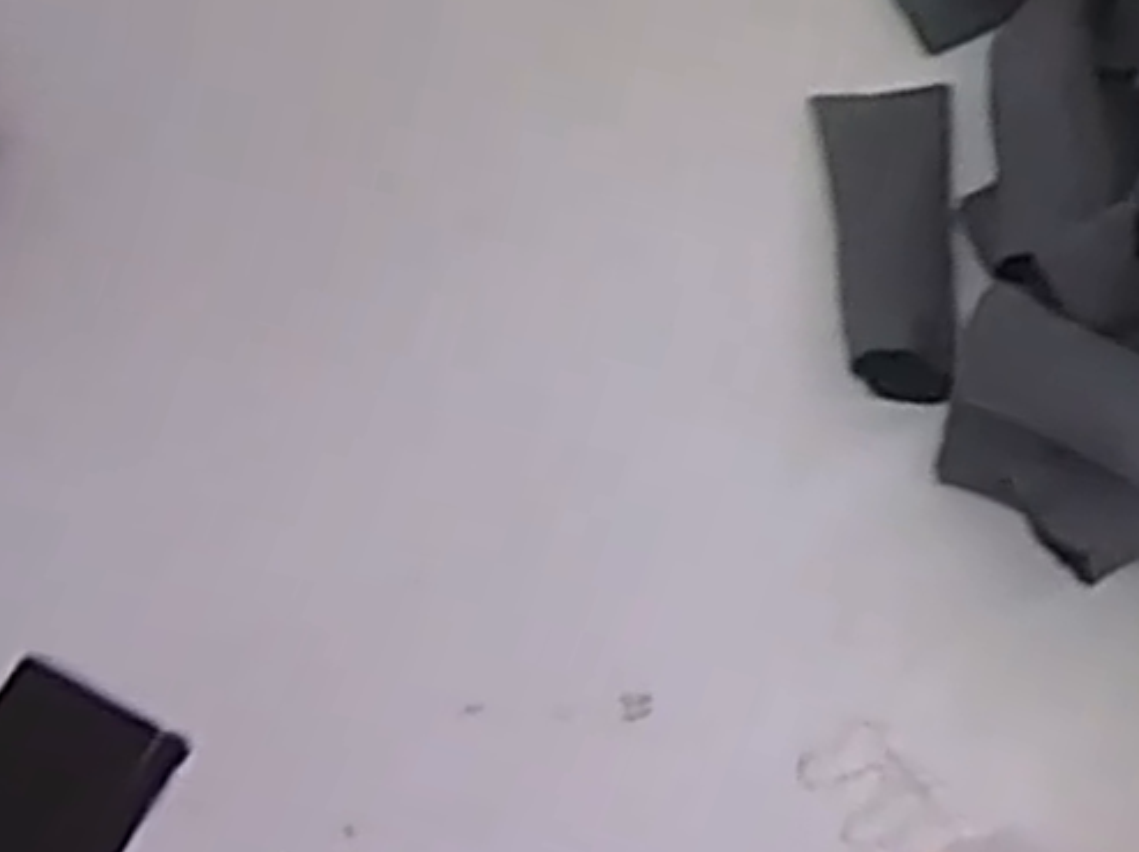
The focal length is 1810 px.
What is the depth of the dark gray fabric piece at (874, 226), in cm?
54.2
